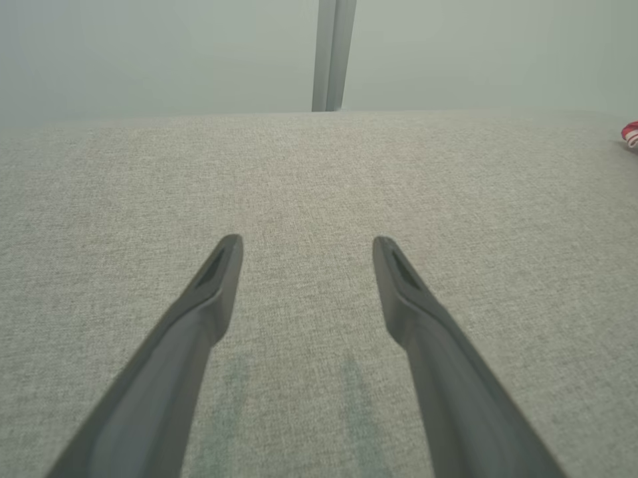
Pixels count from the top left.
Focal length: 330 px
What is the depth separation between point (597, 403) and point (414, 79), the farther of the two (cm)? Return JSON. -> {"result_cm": 56.3}
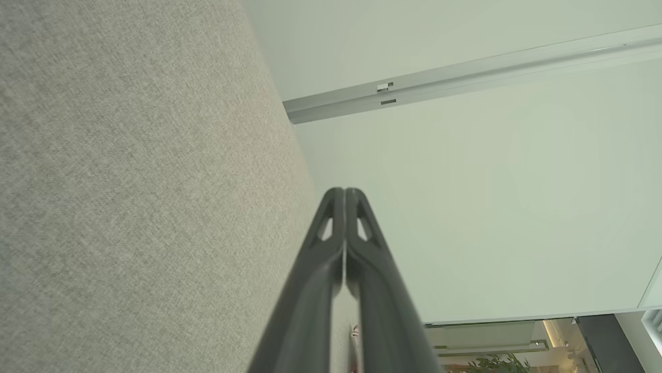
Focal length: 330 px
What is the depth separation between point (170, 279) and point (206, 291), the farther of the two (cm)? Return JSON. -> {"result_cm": 2.9}
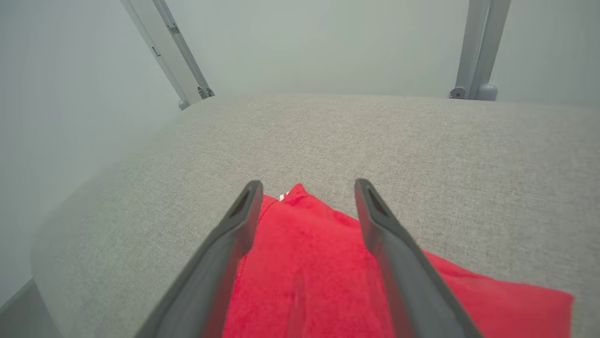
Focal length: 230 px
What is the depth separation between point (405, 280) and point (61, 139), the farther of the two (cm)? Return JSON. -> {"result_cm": 59.9}
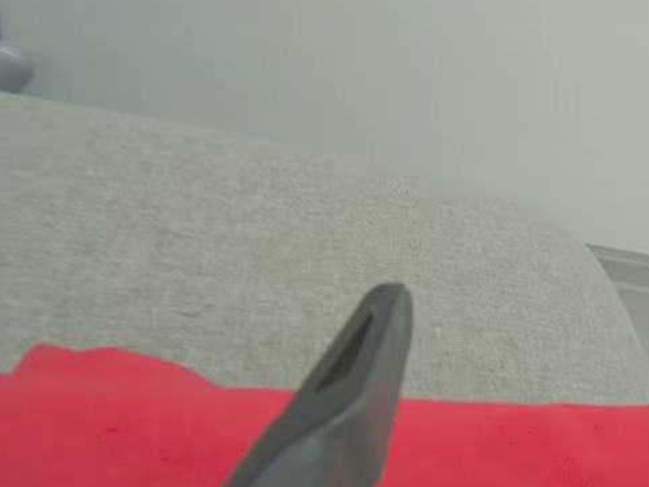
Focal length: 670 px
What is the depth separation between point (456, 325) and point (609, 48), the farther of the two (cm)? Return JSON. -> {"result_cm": 34.0}
